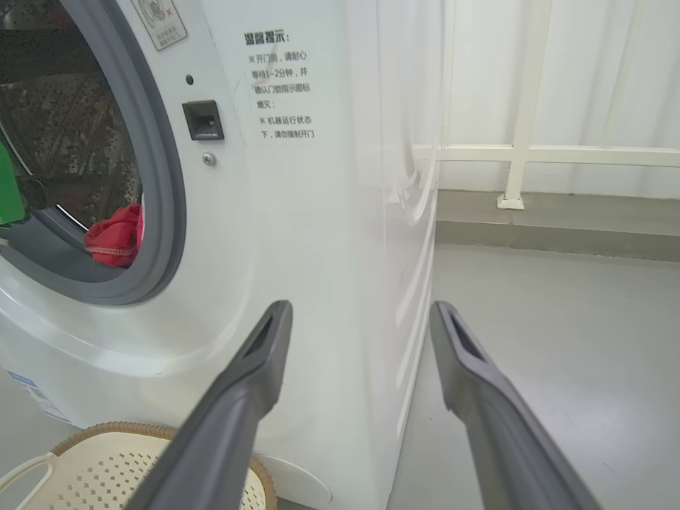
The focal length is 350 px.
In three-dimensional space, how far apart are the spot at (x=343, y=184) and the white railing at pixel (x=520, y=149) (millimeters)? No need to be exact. 897 mm
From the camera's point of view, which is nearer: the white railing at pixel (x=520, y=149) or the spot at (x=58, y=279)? The spot at (x=58, y=279)
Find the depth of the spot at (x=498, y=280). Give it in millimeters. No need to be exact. 829 mm
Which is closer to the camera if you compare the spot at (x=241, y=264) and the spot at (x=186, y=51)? The spot at (x=186, y=51)
